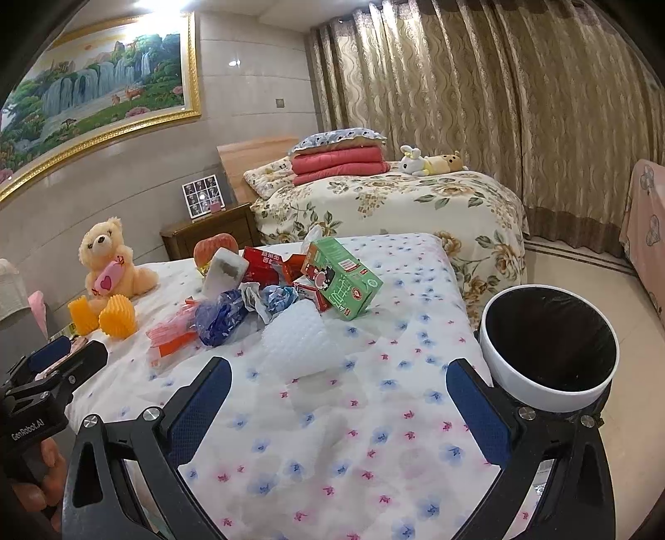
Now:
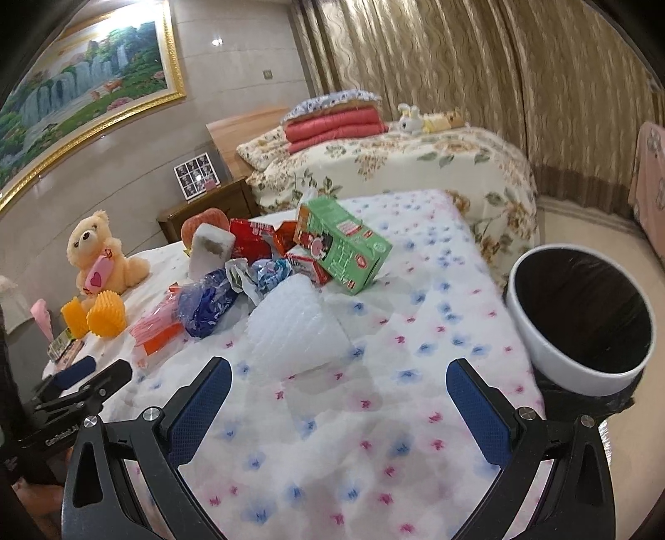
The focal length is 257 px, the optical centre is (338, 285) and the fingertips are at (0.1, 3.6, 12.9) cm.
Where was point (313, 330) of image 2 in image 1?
[318, 342]
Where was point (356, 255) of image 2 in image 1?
[353, 288]
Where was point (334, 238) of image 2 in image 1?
[336, 273]
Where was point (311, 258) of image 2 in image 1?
[314, 287]
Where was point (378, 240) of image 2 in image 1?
[372, 277]
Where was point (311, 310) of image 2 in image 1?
[318, 327]
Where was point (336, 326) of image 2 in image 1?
[335, 342]
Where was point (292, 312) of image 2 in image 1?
[302, 328]
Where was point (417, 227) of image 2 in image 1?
[406, 267]
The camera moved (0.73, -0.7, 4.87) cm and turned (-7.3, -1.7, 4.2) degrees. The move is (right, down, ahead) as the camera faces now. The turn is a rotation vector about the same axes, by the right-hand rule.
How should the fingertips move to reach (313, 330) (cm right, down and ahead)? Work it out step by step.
Same point in image 1: (318, 342)
Lens distortion: too large to triangulate
Depth by eye ≈ 15.4 cm
Right of the camera = (x − centre x) × depth ÷ focal length = (313 − 338) × 15.4 ÷ 257 = -1.5 cm
Down from the camera = (y − centre y) × depth ÷ focal length = (330 − 285) × 15.4 ÷ 257 = 2.7 cm
From the fingertips = (right, down, depth) − fingertips = (-1.5, 2.7, 15.4) − (0.1, 3.6, 12.9) = (-1.6, -0.9, 2.5) cm
Between the fingers? no
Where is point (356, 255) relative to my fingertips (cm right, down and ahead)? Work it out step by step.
Same point in image 1: (353, 288)
Lens distortion: small
Corrected for the turn = (353, 288) rotated by (7.3, 1.7, -4.2) degrees = (360, 254)
Disparity in x = 360 − 356 = 4 px, too small to triangulate
Depth by eye ≈ 20.9 cm
Right of the camera = (x − centre x) × depth ÷ focal length = (356 − 338) × 20.9 ÷ 257 = 1.5 cm
Down from the camera = (y − centre y) × depth ÷ focal length = (255 − 285) × 20.9 ÷ 257 = -2.4 cm
From the fingertips = (right, down, depth) − fingertips = (1.5, -2.4, 20.9) − (0.1, 3.6, 12.9) = (1.4, -6.0, 8.0) cm
Between the fingers? no
